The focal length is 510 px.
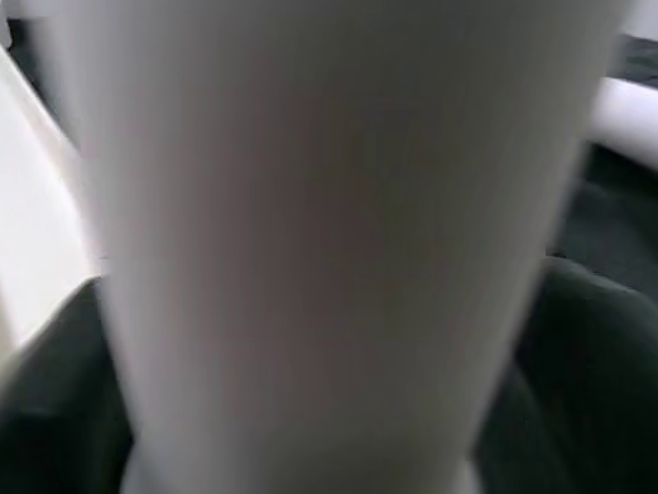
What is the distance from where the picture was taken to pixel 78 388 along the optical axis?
0.190 feet

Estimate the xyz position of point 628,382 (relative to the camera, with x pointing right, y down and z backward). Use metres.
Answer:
(0.036, 0.016, -0.064)

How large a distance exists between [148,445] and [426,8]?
5.9cm

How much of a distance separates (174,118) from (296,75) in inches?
0.50

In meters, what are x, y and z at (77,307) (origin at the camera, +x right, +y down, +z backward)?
(-0.034, 0.008, -0.066)

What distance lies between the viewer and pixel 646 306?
6.9cm

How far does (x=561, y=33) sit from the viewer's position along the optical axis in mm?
49

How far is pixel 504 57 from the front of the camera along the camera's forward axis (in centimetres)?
4.6

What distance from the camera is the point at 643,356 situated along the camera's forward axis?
0.064 meters

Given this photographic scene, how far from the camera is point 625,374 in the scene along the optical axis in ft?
0.211

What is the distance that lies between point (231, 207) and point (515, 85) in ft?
0.097

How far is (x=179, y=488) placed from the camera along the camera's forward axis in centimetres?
6.4

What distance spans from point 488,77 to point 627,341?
40mm

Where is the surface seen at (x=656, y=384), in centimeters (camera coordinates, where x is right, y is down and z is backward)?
(3.8, 1.6, -6.2)

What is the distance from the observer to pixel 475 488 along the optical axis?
0.069 metres

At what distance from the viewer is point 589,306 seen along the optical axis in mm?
70

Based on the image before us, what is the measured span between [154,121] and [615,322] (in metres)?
0.061
